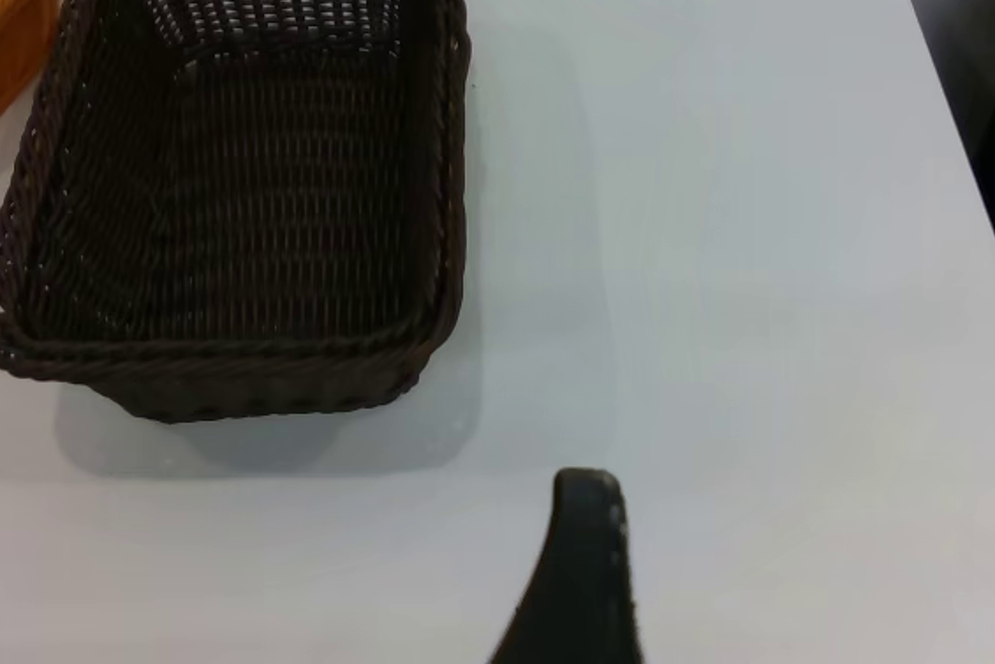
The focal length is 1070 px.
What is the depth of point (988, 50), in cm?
91.8
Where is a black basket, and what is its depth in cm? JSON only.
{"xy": [235, 155], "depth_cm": 57.8}
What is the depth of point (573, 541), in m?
0.107
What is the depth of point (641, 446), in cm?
49.1
